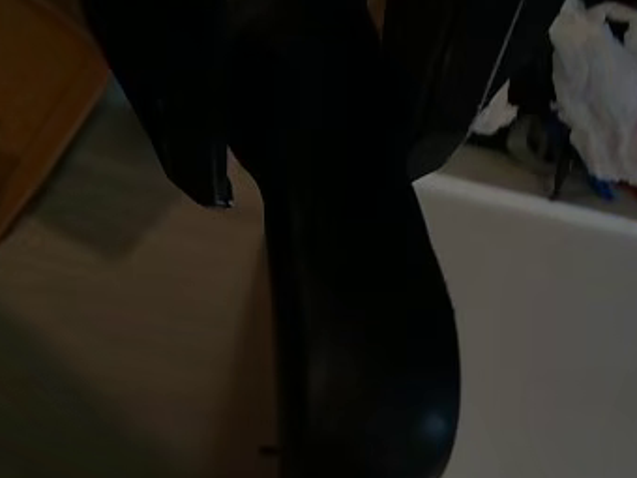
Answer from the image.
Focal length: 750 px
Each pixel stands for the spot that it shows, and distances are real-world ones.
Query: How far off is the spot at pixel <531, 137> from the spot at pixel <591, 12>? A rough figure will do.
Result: 5 inches or so.
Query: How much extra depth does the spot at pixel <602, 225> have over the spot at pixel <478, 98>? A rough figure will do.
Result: by 28 inches
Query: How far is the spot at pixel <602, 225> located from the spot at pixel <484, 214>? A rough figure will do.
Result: Estimated: 6 inches.
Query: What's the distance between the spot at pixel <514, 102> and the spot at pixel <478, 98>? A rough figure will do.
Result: I get 28 inches.
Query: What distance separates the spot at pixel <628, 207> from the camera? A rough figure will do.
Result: It's 32 inches away.
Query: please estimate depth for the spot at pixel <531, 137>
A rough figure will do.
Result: It's 31 inches away.
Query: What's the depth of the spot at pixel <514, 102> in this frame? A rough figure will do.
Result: Approximately 30 inches.
